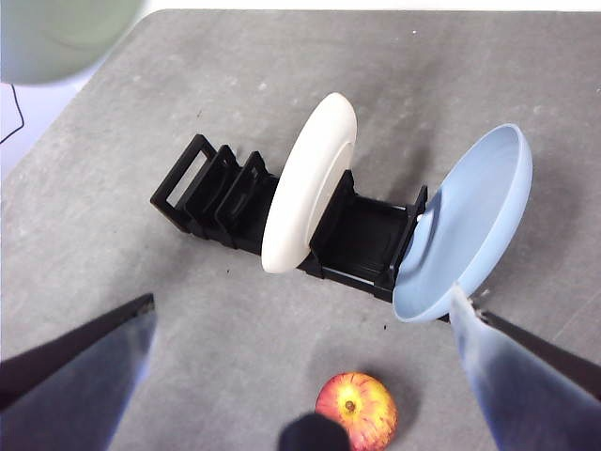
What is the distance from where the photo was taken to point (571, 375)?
86mm

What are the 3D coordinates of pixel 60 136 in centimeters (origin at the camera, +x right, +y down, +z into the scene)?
(-47.6, -16.8, 81.9)

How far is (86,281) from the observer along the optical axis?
0.610m

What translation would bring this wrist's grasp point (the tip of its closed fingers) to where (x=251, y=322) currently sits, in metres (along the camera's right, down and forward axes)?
(-0.067, 0.091, 0.368)

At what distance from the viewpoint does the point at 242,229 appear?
0.555 meters

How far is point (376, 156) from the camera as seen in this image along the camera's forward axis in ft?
1.896

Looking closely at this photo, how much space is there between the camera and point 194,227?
0.571m

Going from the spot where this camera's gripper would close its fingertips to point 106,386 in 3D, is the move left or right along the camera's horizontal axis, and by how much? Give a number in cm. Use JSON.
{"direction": "left", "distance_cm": 4.7}

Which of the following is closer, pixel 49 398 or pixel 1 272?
pixel 49 398

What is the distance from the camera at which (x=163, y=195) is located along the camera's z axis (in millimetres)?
543

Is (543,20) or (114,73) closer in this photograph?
(543,20)

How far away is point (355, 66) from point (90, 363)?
667mm

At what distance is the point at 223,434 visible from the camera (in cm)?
44.4

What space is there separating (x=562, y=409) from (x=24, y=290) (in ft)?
2.392

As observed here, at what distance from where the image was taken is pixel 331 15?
2.539 ft

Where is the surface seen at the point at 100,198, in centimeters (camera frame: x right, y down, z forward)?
(-34.0, -4.2, 69.5)

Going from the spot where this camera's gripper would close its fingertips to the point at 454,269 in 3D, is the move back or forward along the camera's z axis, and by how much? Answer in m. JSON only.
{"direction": "forward", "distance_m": 0.232}

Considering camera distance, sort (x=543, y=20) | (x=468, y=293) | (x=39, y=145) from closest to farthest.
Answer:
(x=468, y=293) < (x=543, y=20) < (x=39, y=145)

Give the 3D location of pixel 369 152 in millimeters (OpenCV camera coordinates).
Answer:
(85, -99, 585)

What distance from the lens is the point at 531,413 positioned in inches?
3.72

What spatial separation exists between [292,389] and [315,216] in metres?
0.189

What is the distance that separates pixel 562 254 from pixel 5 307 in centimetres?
74.1

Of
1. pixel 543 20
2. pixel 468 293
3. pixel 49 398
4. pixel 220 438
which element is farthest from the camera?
pixel 543 20

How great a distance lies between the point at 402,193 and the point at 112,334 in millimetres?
471

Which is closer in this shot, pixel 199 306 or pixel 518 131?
pixel 518 131

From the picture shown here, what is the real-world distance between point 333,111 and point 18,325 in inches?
21.66

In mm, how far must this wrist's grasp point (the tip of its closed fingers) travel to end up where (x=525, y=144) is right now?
266
